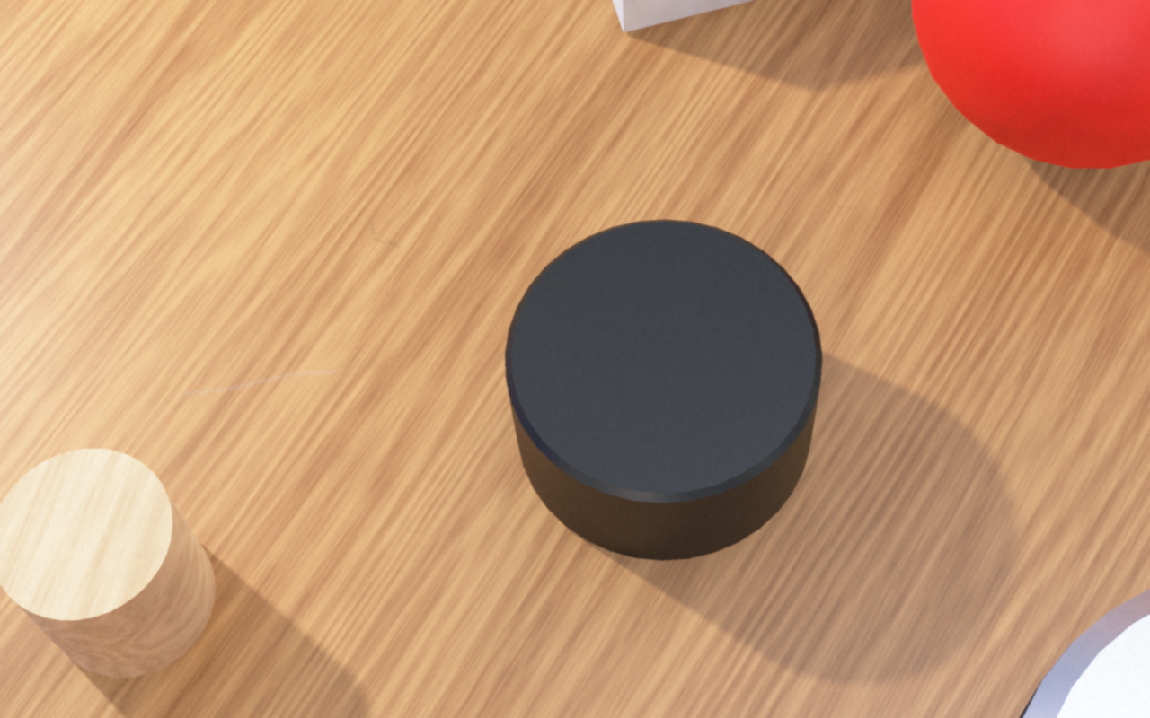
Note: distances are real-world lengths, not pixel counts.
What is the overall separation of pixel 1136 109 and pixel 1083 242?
1.48 inches

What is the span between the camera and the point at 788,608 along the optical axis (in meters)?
0.307

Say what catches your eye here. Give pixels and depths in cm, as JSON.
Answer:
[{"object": "cylinder", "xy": [663, 388], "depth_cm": 29.5}]

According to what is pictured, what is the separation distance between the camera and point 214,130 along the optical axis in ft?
1.167

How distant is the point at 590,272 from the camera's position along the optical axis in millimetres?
305

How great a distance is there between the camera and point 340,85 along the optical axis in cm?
35.9

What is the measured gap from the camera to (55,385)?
0.333 metres

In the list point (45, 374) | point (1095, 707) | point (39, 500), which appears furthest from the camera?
point (45, 374)

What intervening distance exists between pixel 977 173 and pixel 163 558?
0.164 m

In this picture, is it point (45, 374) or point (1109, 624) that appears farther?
point (45, 374)

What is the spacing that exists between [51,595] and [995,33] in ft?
0.579

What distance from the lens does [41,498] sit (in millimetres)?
290

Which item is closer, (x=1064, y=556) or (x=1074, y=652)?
(x=1074, y=652)

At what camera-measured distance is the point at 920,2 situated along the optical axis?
0.321 metres

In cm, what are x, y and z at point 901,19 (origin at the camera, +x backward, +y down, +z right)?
(-36.0, -6.6, 6.4)

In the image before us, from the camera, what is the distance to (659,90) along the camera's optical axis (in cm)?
35.5

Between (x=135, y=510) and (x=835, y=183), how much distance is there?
0.142 m

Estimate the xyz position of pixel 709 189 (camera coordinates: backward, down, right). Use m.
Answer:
(-0.344, -0.032, 0.025)
